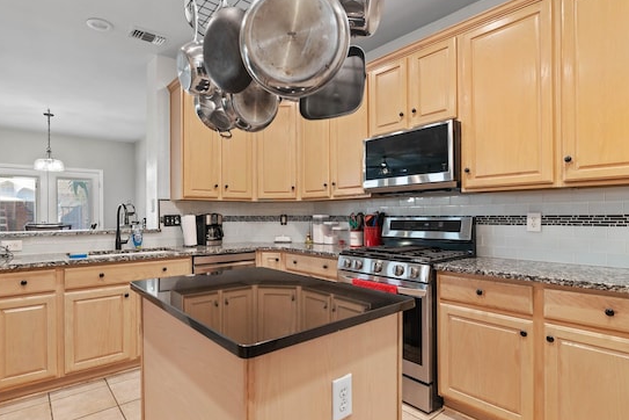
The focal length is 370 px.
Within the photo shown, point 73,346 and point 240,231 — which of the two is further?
point 240,231

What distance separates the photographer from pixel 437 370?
2265 millimetres

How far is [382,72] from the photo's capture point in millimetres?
2934

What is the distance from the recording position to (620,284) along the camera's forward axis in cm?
161

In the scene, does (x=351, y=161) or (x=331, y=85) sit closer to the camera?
(x=331, y=85)

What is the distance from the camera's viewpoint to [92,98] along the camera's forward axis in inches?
184

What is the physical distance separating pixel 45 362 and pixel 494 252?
3074 mm

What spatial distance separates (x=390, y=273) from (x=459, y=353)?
1.92 ft

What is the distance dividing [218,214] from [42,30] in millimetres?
2092

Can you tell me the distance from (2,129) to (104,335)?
5.45 metres

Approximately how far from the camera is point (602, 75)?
1920 mm

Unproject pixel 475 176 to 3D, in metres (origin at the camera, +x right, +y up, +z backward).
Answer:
(1.02, 0.21, -2.42)

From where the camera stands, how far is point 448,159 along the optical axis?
2464 millimetres

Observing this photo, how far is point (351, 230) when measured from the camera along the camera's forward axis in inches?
130

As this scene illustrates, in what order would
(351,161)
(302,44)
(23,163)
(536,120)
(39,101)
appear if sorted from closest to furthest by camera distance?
(302,44) → (536,120) → (351,161) → (39,101) → (23,163)

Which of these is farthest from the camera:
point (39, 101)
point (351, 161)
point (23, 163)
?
point (23, 163)

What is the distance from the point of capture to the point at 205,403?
101 centimetres

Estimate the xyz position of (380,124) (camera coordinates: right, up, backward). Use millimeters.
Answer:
(515, 670, -2961)

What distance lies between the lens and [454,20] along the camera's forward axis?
2884 millimetres

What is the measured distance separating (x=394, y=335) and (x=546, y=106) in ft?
5.56

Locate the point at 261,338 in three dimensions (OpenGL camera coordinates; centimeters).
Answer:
(-12, -30, -86)

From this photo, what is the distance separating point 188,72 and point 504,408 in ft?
7.20

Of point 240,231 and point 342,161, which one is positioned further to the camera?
point 240,231
